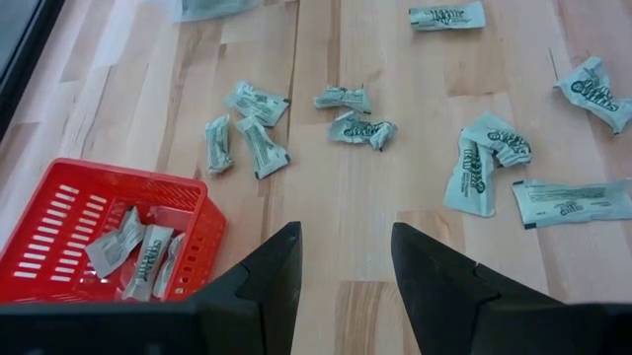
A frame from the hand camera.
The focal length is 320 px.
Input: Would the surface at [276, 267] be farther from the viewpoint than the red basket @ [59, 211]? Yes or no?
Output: no
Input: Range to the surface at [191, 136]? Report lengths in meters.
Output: 0.303 meters
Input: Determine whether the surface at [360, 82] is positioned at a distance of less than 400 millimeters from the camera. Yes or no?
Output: yes
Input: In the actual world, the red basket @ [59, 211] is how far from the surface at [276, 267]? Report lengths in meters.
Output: 0.274 meters
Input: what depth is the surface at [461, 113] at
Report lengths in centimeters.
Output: 24.4 centimeters
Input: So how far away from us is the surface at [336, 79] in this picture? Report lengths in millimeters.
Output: 285 millimeters
